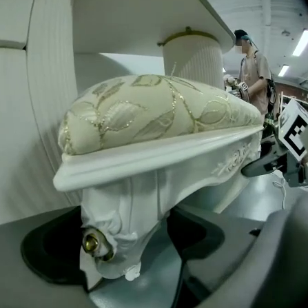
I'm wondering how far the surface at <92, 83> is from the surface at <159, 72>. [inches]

about 19.5 inches

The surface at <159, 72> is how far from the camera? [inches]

about 26.3 inches

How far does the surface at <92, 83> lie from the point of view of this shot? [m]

about 0.411 metres

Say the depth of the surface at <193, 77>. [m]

about 0.360 metres

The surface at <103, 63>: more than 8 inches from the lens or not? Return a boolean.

true

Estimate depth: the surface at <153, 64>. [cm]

about 61.5 centimetres

